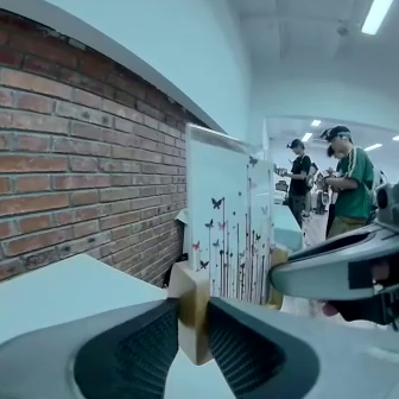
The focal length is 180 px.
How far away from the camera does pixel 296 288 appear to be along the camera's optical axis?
0.114 m

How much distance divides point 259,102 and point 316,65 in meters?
1.146

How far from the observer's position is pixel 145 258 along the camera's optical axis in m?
0.940

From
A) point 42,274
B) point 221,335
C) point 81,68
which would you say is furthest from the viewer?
point 81,68

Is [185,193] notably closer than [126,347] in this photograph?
No

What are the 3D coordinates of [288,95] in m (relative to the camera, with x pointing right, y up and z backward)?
(1.355, 1.616, -2.418)

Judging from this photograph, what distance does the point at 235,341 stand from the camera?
76mm

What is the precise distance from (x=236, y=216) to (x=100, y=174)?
2.137 ft

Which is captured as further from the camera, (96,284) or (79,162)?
(79,162)

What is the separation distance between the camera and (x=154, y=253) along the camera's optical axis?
1.018 metres

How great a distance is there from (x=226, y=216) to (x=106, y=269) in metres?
0.430

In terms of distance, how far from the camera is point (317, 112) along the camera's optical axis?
229.4 cm

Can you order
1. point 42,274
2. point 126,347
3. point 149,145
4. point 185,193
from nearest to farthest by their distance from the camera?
point 126,347
point 42,274
point 149,145
point 185,193

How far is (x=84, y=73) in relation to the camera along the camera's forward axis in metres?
0.484

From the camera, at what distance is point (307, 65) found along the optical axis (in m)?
2.232

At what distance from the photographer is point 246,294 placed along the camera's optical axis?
0.400ft

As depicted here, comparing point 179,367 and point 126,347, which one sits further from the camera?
point 179,367

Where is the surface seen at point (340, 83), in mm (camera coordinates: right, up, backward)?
(2138, 1803, -2086)

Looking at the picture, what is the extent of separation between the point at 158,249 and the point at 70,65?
982 mm

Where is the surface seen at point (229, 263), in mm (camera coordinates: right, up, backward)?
(21, -44, -117)

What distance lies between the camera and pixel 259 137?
8.777ft

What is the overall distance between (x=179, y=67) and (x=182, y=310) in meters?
0.998

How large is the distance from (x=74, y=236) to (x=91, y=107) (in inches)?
18.18
